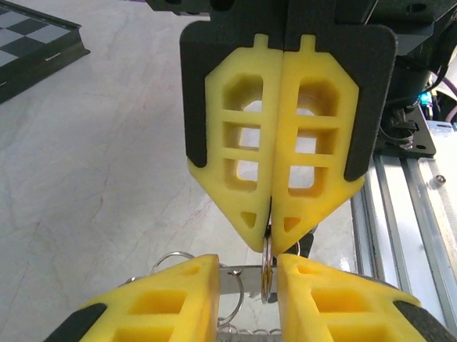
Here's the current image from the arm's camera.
Compared with the jaws, the chessboard at pixel (41,43) is off to the left.
On the wrist cam picture, the chessboard at pixel (41,43) is away from where the fingers aim, vertically, by 0.031m up.
By my estimate, the chessboard at pixel (41,43) is 0.395m from the camera.
